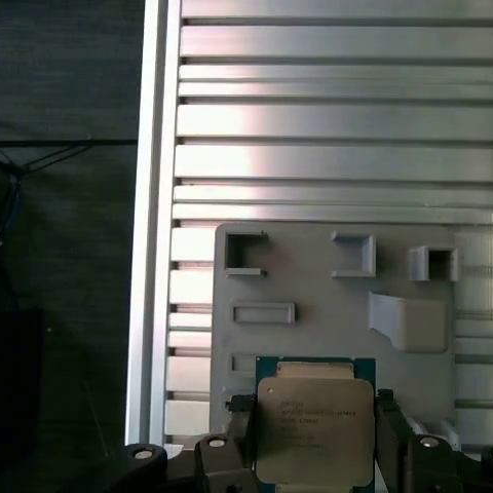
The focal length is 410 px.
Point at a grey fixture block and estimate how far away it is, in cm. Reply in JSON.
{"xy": [413, 324], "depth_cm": 22.7}
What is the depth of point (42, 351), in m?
1.22
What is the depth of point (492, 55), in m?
0.39
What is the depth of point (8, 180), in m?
1.23
